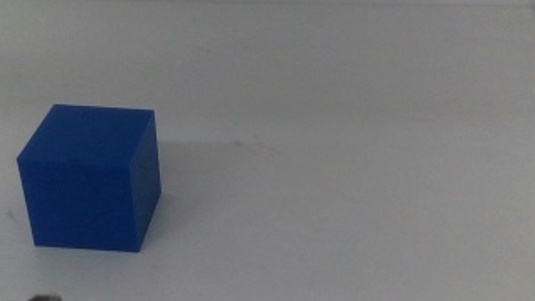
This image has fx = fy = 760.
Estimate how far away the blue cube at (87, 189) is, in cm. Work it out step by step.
Real size: about 6.8 cm
Endpoints: (84, 247), (93, 106)
Size in pixels = sqrt((93 - 84)^2 + (247 - 106)^2) = 141 px
Distance from the camera = focal length * real size / size in pixels = 760 * 6.8 / 141 = 36.7 cm
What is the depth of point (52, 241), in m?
0.36
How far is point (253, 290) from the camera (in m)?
0.34
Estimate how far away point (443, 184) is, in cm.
41.3
